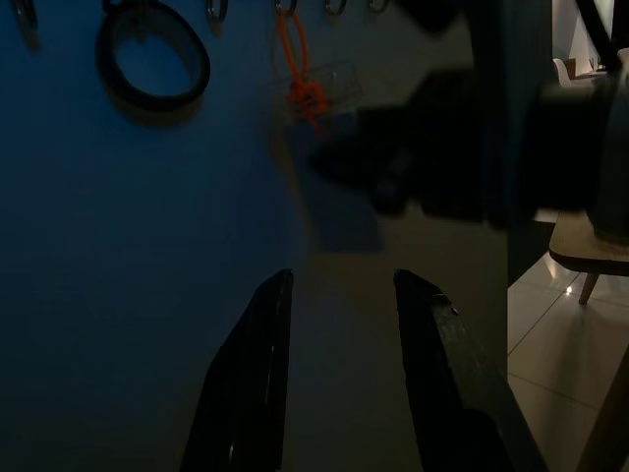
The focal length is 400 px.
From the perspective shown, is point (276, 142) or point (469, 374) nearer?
point (469, 374)

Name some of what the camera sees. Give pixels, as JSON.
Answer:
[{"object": "clear key tag", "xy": [328, 90]}]

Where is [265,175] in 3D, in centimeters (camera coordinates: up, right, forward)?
(3.6, -2.8, 22.7)

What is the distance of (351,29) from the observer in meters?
0.249

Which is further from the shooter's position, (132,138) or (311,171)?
(311,171)

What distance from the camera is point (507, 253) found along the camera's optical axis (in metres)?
0.501

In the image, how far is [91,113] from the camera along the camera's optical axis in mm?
164

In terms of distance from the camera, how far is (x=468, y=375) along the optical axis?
0.068m

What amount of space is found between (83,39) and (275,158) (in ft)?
0.352

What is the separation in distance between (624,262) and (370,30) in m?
0.401

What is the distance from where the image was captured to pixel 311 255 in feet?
0.847

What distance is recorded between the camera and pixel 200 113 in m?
0.196

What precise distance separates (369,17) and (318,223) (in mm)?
141

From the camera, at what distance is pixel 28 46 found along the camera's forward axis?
0.474 feet

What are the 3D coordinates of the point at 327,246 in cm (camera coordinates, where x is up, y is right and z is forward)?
(-0.5, 0.9, 26.5)

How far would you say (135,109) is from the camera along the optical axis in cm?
17.6

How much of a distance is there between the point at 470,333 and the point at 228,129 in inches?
6.67

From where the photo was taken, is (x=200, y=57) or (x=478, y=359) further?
(x=200, y=57)
